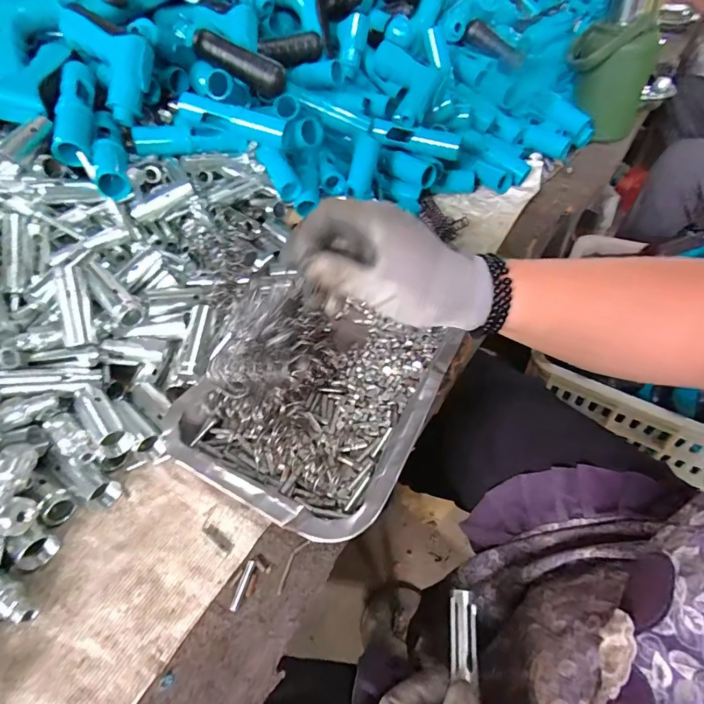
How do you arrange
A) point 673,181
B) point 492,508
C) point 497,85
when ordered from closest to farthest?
1. point 492,508
2. point 497,85
3. point 673,181

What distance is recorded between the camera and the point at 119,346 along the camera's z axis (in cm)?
37.8

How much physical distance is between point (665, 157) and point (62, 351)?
1.226 metres

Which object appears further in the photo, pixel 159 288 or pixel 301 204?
pixel 301 204

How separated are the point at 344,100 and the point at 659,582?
60.2cm

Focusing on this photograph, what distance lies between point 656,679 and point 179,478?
0.308m

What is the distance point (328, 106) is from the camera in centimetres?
53.4

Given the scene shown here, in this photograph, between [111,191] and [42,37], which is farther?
[42,37]

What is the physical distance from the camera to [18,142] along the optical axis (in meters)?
0.406

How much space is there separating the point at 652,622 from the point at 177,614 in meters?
0.262

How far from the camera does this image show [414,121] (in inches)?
20.88

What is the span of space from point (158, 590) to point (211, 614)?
0.041 metres

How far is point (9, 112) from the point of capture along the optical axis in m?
0.423

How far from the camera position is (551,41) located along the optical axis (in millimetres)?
658

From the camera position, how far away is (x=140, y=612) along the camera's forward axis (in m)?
0.269

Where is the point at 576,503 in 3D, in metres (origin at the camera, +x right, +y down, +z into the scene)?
(0.213, 0.143, 0.401)

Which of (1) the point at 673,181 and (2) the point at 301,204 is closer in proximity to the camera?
(2) the point at 301,204

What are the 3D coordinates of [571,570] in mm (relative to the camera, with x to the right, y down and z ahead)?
(187, 186, 360)

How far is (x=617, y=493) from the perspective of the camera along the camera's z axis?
396mm

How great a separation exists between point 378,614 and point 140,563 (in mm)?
603

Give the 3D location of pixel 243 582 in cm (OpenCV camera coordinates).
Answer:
(-6.9, 14.7, 27.2)

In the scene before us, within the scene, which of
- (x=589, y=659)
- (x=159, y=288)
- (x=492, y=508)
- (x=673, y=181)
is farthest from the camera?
(x=673, y=181)

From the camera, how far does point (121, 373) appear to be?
39.6cm
